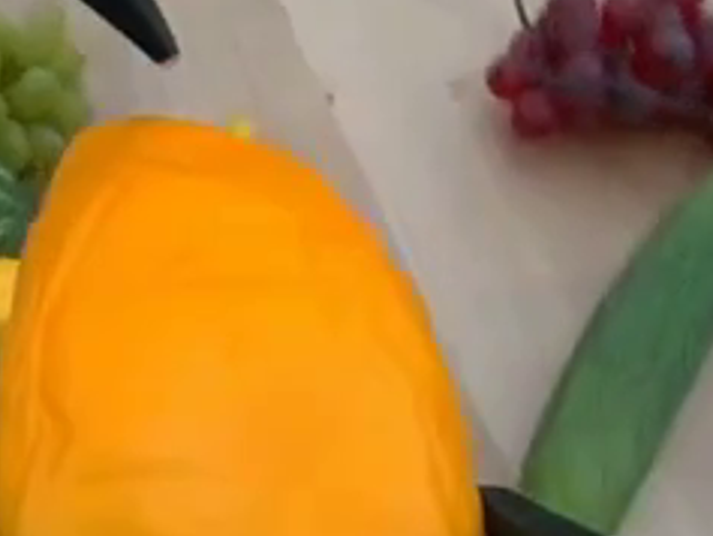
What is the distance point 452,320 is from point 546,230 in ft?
0.172

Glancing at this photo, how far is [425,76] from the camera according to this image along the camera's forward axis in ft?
1.384

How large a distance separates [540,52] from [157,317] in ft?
1.030

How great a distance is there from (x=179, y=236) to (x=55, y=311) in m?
0.016

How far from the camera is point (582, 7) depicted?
1.286ft

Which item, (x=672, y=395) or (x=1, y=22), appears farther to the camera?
(x=1, y=22)

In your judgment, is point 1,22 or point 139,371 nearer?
point 139,371

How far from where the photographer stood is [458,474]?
9.9cm

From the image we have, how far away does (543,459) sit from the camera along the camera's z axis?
29.2 cm

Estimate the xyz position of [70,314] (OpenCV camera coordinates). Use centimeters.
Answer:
(-3.0, 0.5, 10.1)

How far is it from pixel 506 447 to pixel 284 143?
150mm

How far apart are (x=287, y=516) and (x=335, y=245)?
1.39 inches

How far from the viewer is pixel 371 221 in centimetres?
37.7

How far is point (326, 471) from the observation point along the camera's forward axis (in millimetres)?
92

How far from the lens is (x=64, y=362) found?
0.315ft

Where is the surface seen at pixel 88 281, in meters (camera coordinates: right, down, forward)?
(-0.029, 0.001, 0.104)

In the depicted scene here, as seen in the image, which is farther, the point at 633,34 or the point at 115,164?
the point at 633,34

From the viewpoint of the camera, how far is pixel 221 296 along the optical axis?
0.101m

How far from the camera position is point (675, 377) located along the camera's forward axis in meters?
0.306

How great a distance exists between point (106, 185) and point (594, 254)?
0.279m

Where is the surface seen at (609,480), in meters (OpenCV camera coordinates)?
(0.068, 0.059, 0.287)

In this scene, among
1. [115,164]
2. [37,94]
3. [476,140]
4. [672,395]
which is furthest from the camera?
[476,140]

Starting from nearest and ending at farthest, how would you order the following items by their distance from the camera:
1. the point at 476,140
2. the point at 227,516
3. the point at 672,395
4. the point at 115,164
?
the point at 227,516 → the point at 115,164 → the point at 672,395 → the point at 476,140
